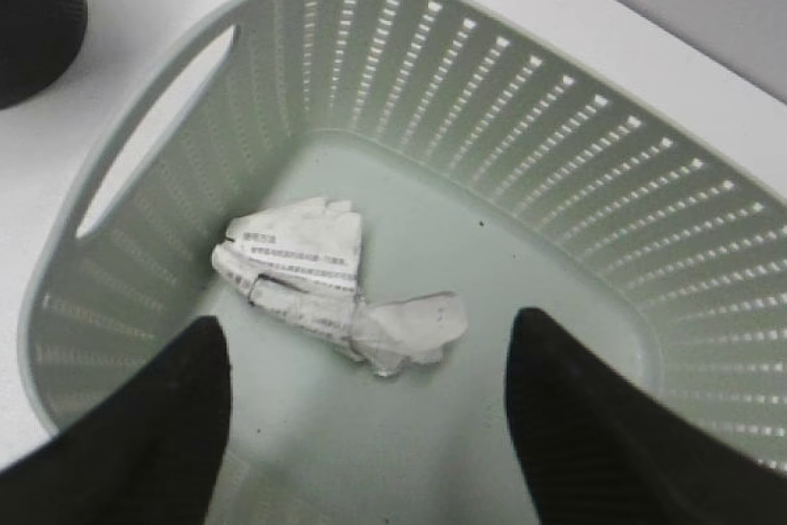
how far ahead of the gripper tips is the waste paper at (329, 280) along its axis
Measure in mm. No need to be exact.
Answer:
around 89 mm
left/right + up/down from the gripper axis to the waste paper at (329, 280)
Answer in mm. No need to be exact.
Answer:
13 mm to the left; 33 mm down
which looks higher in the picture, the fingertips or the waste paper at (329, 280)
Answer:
the waste paper at (329, 280)
